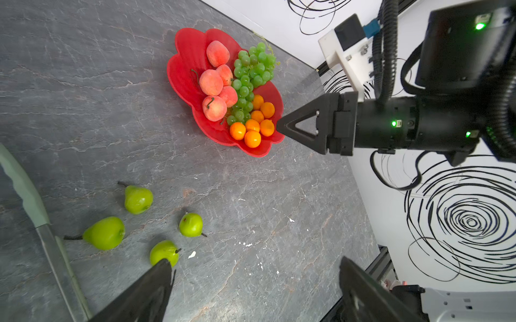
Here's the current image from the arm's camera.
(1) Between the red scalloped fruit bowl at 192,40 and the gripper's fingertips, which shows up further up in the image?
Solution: The red scalloped fruit bowl at 192,40.
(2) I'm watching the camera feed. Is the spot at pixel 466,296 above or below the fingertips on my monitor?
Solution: Below.
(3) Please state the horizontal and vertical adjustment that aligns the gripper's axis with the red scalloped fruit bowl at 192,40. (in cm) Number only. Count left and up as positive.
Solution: (11.2, 12.4)
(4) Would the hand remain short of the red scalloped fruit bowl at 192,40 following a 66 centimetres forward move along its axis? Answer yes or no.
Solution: No.
